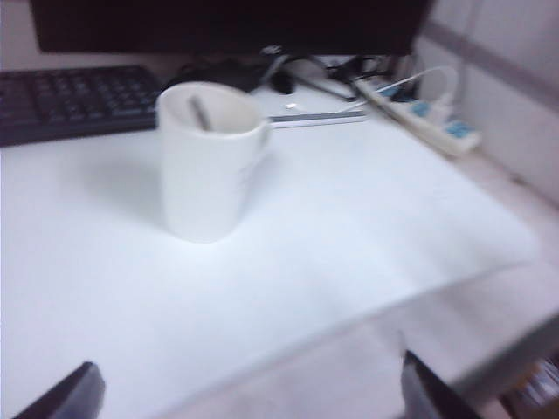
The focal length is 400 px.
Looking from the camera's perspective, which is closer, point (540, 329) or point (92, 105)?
point (540, 329)

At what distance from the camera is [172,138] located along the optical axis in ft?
0.987

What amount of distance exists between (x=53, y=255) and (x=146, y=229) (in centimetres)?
7.7

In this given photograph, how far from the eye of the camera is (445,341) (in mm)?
354

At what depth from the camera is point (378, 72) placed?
845mm

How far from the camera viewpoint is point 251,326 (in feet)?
1.046

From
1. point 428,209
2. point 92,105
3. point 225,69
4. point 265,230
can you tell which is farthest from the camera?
point 225,69

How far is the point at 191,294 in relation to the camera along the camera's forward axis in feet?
1.077

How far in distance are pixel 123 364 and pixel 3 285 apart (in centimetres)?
11.4

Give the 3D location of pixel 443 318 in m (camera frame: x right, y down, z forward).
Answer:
(0.147, 0.102, 0.375)

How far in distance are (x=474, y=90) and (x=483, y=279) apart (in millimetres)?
494

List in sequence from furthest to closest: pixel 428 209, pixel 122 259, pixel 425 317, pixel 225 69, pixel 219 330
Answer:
pixel 225 69, pixel 428 209, pixel 425 317, pixel 122 259, pixel 219 330

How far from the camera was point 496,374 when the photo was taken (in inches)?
13.45

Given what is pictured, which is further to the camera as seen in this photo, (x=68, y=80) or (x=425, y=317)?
(x=68, y=80)

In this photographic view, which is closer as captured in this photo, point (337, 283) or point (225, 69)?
point (337, 283)

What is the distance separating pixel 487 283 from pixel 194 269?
31.0 centimetres

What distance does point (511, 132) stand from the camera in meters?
0.743

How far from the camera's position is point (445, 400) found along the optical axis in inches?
3.26

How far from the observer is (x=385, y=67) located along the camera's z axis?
0.854 metres

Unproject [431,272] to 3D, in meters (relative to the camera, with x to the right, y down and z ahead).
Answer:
(0.151, 0.065, 0.417)

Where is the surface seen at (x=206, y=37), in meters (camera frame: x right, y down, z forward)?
(-0.098, -0.212, 0.485)

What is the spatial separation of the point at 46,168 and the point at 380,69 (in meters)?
0.687

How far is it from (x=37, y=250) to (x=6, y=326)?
0.071 metres
